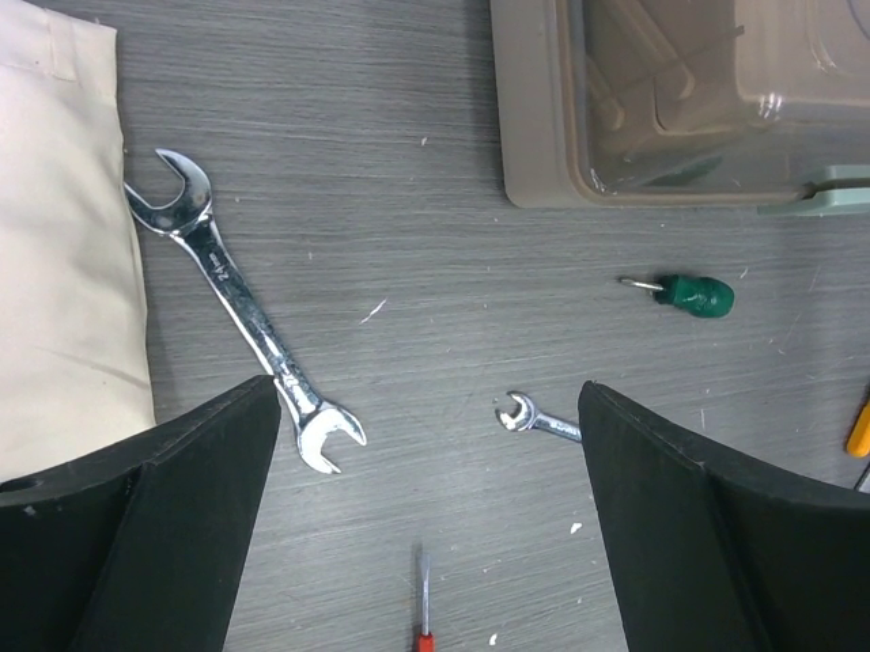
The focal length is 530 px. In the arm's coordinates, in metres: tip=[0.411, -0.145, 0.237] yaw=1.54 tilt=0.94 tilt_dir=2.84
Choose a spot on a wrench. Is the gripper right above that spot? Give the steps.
Wrench: pixel (185, 220)
Where the gripper would land: (315, 354)
Gap right in the image ≈ -0.079 m
Gap up in the image ≈ 0.081 m
Image right, in the arm's axes = (cos(yaw), sin(yaw)) = (cos(1.54), sin(1.54)) = (0.031, 1.000)
Image up, in the arm's axes = (-sin(yaw), cos(yaw)) = (-1.000, 0.031)
Move = gap right × image right + gap up × image up = -0.079 × (0.031, 1.000) + 0.081 × (-1.000, 0.031) = (-0.083, -0.076) m
Target = tip + move = (0.411, -0.145) + (-0.083, -0.076) = (0.328, -0.221) m
Distance to move = √((-0.083)² + (-0.076)²) = 0.113 m
Lined up (within 0.02 m)? 0.113 ≥ 0.02, so no
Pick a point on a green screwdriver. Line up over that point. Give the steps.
Green screwdriver: pixel (704, 298)
Where the gripper would land: (315, 354)
Gap right in the image ≈ 0.301 m
Gap up in the image ≈ 0.046 m
Image right, in the arm's axes = (cos(yaw), sin(yaw)) = (cos(1.54), sin(1.54)) = (0.031, 1.000)
Image up, in the arm's axes = (-sin(yaw), cos(yaw)) = (-1.000, 0.031)
Move = gap right × image right + gap up × image up = 0.301 × (0.031, 1.000) + 0.046 × (-1.000, 0.031) = (-0.037, 0.302) m
Target = tip + move = (0.411, -0.145) + (-0.037, 0.302) = (0.374, 0.157) m
Distance to move = √((-0.037)² + 0.302²) = 0.304 m
Lined up before the move (within 0.02 m)? 0.304 ≥ 0.02, so no
